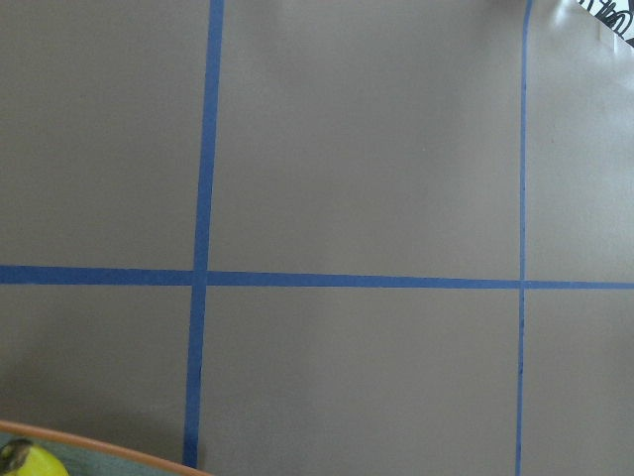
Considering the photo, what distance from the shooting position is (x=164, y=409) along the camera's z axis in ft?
0.966

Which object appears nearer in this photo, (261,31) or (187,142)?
(187,142)

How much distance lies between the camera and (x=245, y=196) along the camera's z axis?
33.1cm

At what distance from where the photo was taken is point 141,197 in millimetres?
288

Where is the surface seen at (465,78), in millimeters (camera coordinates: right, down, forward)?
(157, -171, 488)

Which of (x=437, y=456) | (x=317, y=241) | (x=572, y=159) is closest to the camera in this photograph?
(x=317, y=241)

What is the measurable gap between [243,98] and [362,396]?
0.261m

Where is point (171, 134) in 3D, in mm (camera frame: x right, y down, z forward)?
(-95, -69, 300)

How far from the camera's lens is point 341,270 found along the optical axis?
0.383 m

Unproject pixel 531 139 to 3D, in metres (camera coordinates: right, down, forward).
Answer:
(0.264, -0.124, 0.566)

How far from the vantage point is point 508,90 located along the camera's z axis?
53.6 centimetres

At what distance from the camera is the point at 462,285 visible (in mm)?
479

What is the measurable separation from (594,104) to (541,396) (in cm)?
42.5

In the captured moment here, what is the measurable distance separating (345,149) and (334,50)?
8.2cm

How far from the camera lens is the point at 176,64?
30.3 centimetres

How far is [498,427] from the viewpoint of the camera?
51.4cm

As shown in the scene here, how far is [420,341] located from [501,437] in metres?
0.184

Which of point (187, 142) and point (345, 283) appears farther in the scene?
point (345, 283)

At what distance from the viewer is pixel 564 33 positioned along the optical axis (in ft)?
2.032

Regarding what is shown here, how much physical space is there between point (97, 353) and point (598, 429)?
2.289ft

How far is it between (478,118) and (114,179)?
0.385 m

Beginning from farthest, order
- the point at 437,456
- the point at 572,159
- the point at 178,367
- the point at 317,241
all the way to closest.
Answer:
1. the point at 572,159
2. the point at 437,456
3. the point at 317,241
4. the point at 178,367

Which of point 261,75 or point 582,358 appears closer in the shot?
point 261,75
